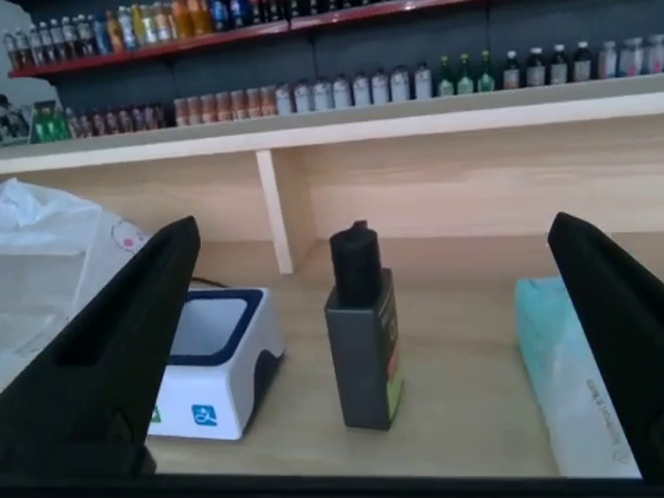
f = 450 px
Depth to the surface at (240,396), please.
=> 0.331 metres
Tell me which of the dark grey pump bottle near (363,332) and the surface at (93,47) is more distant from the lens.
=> the surface at (93,47)
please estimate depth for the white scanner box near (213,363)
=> 0.328 metres
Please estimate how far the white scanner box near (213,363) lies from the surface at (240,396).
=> 0.031 metres
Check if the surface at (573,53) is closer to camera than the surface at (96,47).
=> yes
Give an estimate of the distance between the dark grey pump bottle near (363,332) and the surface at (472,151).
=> 0.318 metres
